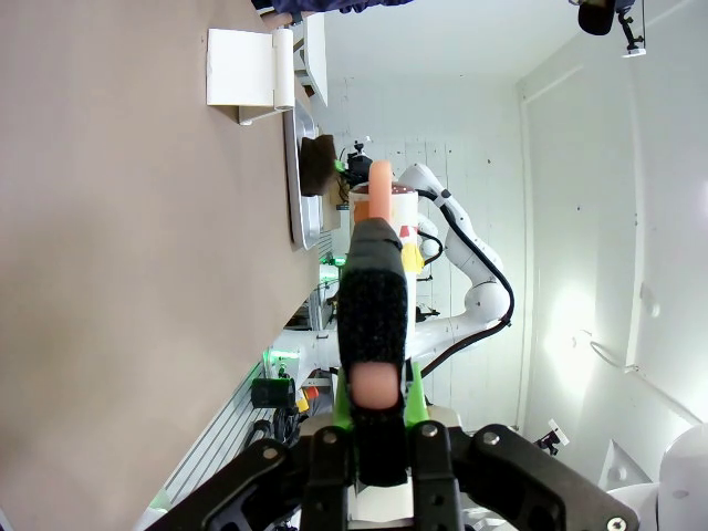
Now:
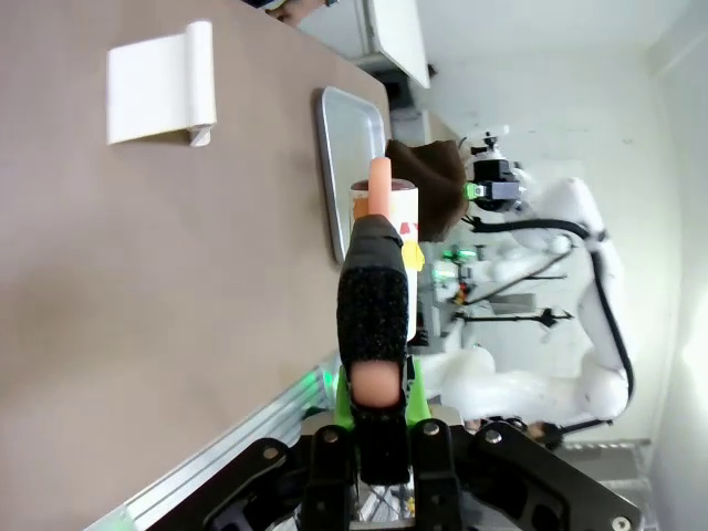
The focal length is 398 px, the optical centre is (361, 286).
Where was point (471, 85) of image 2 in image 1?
[348, 105]
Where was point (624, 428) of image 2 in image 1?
[491, 413]
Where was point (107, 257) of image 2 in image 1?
[201, 195]
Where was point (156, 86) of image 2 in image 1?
[249, 68]
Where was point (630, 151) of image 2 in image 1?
[491, 170]
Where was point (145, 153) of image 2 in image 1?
[219, 119]
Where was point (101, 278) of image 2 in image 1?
[198, 211]
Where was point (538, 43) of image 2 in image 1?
[416, 70]
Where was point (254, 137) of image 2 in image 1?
[260, 127]
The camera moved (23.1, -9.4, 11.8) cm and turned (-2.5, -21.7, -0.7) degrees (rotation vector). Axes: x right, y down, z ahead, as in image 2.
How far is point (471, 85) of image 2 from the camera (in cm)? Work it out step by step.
Match in image 1: (348, 105)
Lens distortion: too large to triangulate
Estimated depth ≈ 317.8 cm
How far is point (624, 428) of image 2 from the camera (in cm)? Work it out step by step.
Match in image 1: (491, 413)
Lens distortion: too large to triangulate
Estimated depth ≈ 317.6 cm
